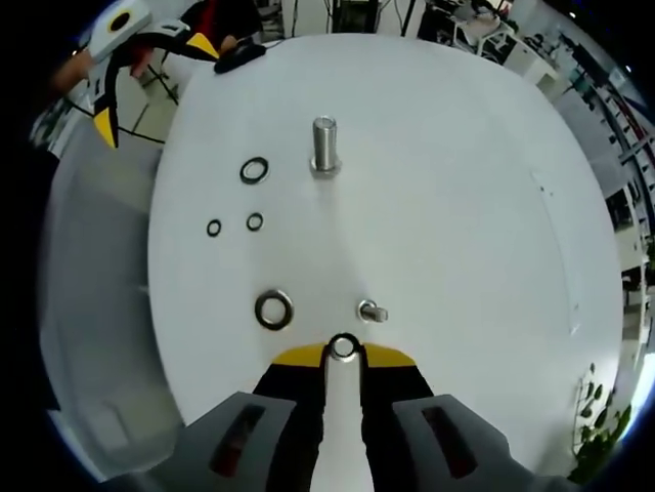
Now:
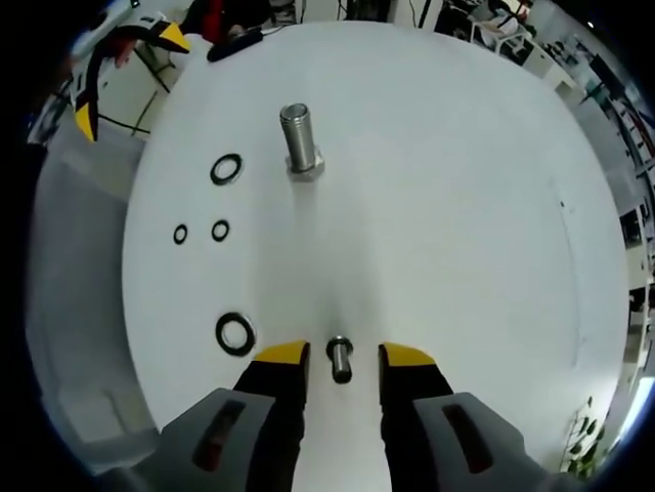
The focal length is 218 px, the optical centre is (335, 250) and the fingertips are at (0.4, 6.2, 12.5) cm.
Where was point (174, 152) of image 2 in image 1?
[198, 156]
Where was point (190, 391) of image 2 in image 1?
[223, 382]
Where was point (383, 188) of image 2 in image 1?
[390, 183]
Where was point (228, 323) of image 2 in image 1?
[267, 300]
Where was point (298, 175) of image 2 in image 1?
[320, 174]
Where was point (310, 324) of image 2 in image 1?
[339, 307]
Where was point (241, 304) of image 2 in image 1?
[277, 284]
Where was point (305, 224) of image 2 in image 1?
[329, 214]
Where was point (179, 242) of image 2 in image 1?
[213, 235]
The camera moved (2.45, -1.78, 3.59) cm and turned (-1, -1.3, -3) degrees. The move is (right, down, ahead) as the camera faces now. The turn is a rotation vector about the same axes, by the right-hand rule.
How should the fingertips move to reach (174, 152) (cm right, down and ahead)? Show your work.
In image 1: (198, 156)
Lens distortion: too large to triangulate
Depth by eye ≈ 18.2 cm
Right of the camera ≈ -18.7 cm
Down from the camera ≈ -11.5 cm
Offset = (right, down, depth) − fingertips = (-18.7, -11.5, 18.2) − (0.4, 6.2, 12.5) = (-19.1, -17.7, 5.7) cm
Between the fingers? no
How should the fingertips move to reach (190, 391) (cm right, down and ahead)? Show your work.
In image 1: (223, 382)
Lens distortion: too large to triangulate
Depth by eye ≈ 13.2 cm
Right of the camera ≈ -12.9 cm
Down from the camera ≈ 12.6 cm
Offset = (right, down, depth) − fingertips = (-12.9, 12.6, 13.2) − (0.4, 6.2, 12.5) = (-13.3, 6.4, 0.7) cm
Between the fingers? no
